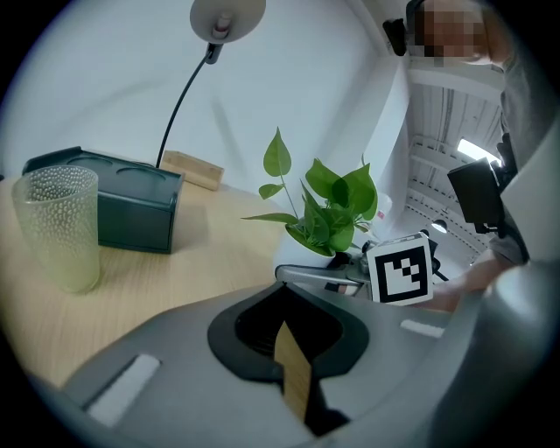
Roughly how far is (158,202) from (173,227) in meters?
0.040

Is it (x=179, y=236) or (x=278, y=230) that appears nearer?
(x=179, y=236)

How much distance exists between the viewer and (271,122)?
585 millimetres

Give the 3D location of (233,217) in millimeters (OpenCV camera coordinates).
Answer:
(-132, -12, 349)

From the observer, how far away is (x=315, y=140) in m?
0.779

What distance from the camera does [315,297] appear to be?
8.3 cm

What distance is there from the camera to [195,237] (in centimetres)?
20.6

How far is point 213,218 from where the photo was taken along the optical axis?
11.57 inches

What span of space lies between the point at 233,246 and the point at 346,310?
0.722 feet

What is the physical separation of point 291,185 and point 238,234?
666mm

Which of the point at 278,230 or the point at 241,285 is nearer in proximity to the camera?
the point at 241,285

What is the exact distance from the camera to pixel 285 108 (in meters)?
0.574

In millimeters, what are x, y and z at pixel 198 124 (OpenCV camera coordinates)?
(-347, -407, 423)

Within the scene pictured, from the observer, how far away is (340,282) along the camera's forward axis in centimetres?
13.1

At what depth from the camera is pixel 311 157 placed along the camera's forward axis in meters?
0.839

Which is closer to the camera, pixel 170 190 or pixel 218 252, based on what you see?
pixel 170 190

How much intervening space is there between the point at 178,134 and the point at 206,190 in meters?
0.290

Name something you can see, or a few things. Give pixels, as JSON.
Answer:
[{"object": "plant", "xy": [329, 210]}]
